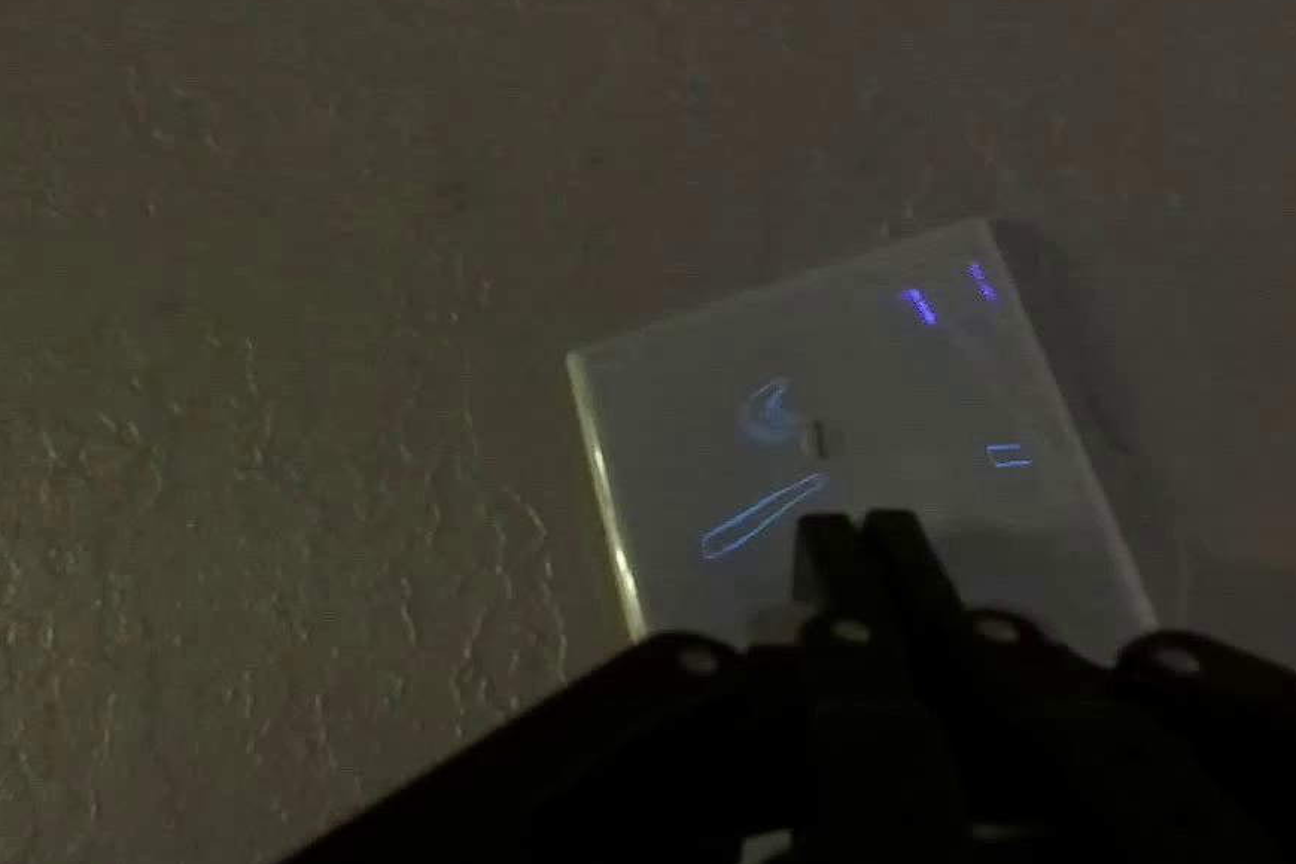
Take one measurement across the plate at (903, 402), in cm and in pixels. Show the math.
Real size: about 8.8 cm
Edges: (615, 570), (1117, 413)
Apparent size = sqrt((1117 - 615)^2 + (570 - 413)^2) = 526 px
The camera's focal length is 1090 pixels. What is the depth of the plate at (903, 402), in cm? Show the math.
Distance from the camera = focal length * real size / apparent size = 1090 * 8.8 / 526 = 18.2 cm
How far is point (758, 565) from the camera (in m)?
0.185
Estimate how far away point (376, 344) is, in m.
0.217
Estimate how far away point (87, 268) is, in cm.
24.1
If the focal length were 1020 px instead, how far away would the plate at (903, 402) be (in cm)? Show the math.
Distance from the camera = focal length * real size / apparent size = 1020 * 8.8 / 526 = 17.1 cm
